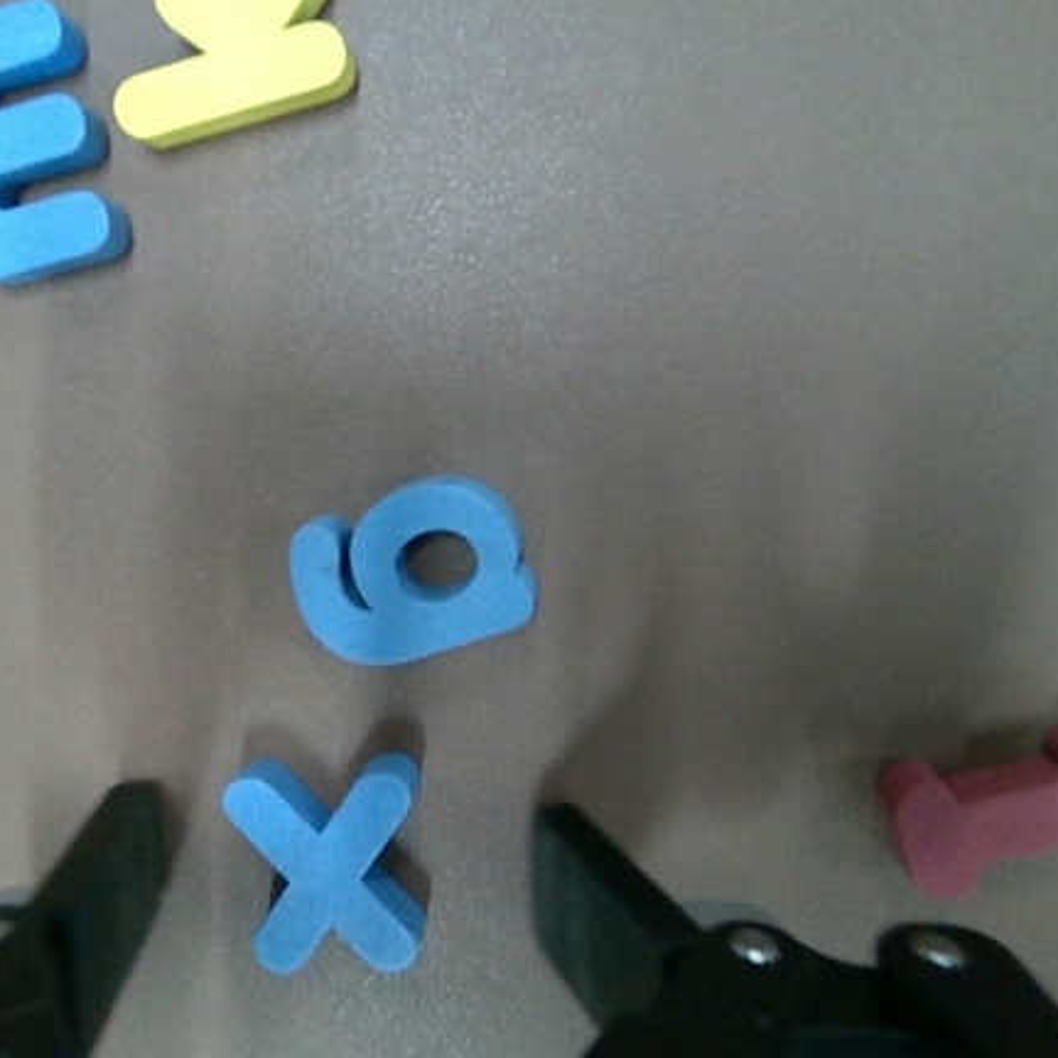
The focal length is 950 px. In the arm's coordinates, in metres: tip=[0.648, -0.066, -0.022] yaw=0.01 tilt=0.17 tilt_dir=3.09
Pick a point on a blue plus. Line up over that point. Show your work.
Blue plus: pixel (327, 850)
Spot straight below the gripper: (350, 818)
Gap right in the image ~ 0.002 m
Gap up in the image ~ 0.007 m (as if seen from straight overhead; perspective puts the point's pixel below the landing spot)
Image right, in the arm's axes = (cos(yaw), sin(yaw)) = (cos(0.01), sin(0.01)) = (1.000, 0.010)
Image up, in the arm's axes = (-sin(yaw), cos(yaw)) = (-0.010, 1.000)
Move = gap right * image right + gap up * image up = 0.002 * (1.000, 0.010) + 0.007 * (-0.010, 1.000) = (0.002, 0.007) m
Goal = tip + move = (0.648, -0.066) + (0.002, 0.007) = (0.650, -0.059) m
Length of the move = sqrt(0.002**2 + 0.007**2) = 0.007 m
Lined up to begin with (within 0.02 m)? 0.007 < 0.02, so yes
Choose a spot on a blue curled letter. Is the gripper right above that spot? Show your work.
Blue curled letter: pixel (371, 614)
Spot straight below the gripper: (350, 818)
Gap right in the image ~ 0.009 m
Gap up in the image ~ 0.043 m
Image right, in the arm's axes = (cos(yaw), sin(yaw)) = (cos(0.01), sin(0.01)) = (1.000, 0.010)
Image up, in the arm's axes = (-sin(yaw), cos(yaw)) = (-0.010, 1.000)
Move = gap right * image right + gap up * image up = 0.009 * (1.000, 0.010) + 0.043 * (-0.010, 1.000) = (0.009, 0.043) m
Goal = tip + move = (0.648, -0.066) + (0.009, 0.043) = (0.657, -0.023) m
Length of the move = sqrt(0.009**2 + 0.043**2) = 0.044 m
Lined up (within 0.02 m)? 0.044 >= 0.02, so no
